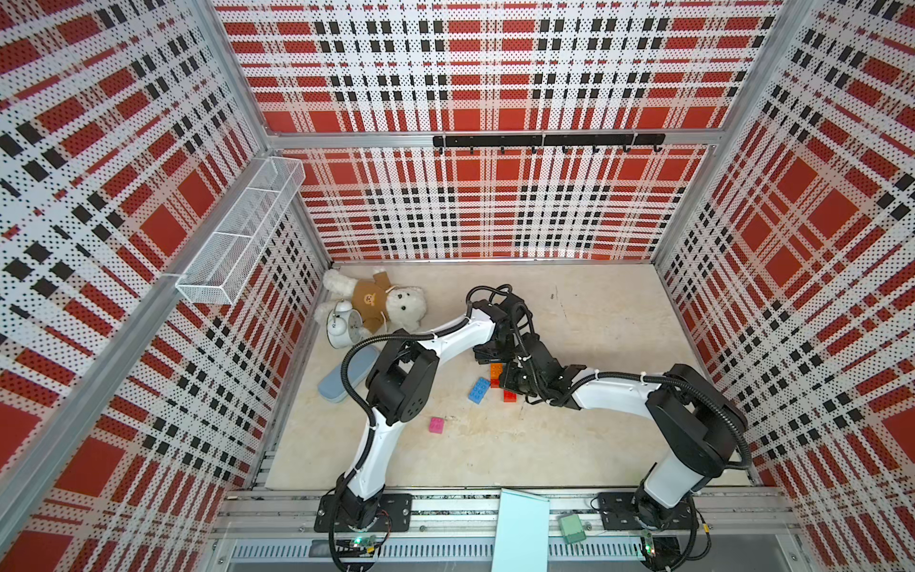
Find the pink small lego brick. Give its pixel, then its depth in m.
(436, 423), 0.862 m
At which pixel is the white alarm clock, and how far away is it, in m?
(344, 327), 0.927 m
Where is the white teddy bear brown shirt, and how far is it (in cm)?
(382, 306), 102.7 cm
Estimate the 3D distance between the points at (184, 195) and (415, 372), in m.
0.58
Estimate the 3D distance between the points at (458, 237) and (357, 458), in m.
0.79
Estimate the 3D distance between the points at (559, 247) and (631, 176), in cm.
33.4
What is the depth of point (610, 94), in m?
0.85
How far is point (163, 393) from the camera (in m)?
0.62
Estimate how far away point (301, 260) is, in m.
1.13
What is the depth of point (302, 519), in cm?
75.5
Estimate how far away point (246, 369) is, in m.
0.85
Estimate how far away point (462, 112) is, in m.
0.87
